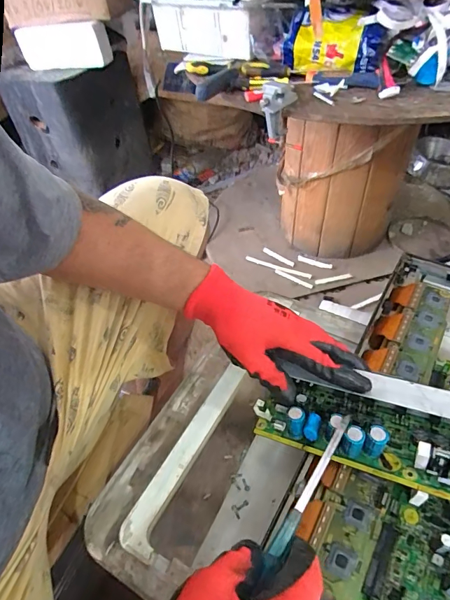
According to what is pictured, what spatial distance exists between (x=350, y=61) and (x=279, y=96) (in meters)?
0.147

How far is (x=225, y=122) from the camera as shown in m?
1.385

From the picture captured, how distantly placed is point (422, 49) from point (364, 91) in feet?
0.313

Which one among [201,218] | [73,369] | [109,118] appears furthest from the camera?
[109,118]

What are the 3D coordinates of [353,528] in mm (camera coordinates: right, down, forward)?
(114, 204, 350)

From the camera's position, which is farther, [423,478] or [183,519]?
[183,519]

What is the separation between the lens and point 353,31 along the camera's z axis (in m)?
0.613

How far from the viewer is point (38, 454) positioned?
322 mm

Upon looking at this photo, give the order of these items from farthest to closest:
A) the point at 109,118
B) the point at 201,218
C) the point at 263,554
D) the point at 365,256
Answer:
the point at 109,118 → the point at 365,256 → the point at 201,218 → the point at 263,554

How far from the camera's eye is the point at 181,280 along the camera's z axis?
0.400m

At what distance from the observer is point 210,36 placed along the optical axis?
2.540 ft

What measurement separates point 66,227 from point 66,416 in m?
0.187

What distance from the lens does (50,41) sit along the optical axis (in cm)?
108.6

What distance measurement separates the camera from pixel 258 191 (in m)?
1.284

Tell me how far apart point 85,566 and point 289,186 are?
2.876 feet

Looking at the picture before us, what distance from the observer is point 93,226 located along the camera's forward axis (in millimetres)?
385

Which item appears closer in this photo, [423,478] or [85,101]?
[423,478]

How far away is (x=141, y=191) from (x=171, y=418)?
27.6 cm

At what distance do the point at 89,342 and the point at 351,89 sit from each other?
0.561 meters

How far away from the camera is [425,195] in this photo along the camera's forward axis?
4.017 ft

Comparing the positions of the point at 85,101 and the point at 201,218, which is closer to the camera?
the point at 201,218

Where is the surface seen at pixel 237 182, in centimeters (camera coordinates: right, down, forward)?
(4.2, -39.7, 133.8)

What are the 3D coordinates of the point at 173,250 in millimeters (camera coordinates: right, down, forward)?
(-54, -53, 418)
